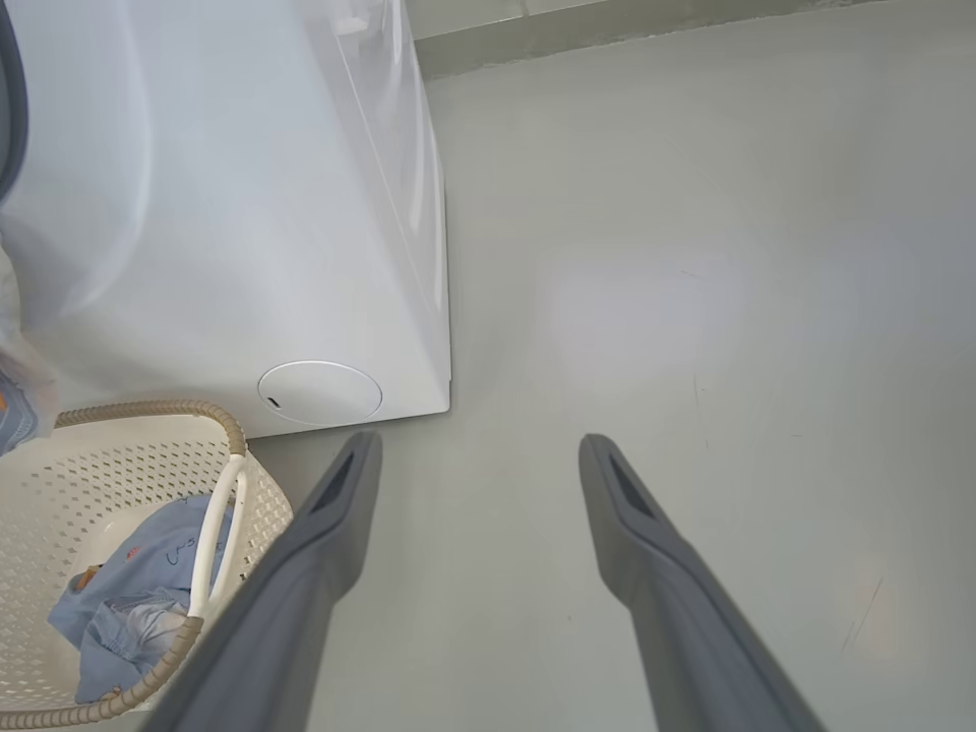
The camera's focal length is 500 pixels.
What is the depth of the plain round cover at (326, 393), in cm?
43.1
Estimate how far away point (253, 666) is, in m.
0.051
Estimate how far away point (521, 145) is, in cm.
70.5
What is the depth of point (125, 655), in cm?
34.6
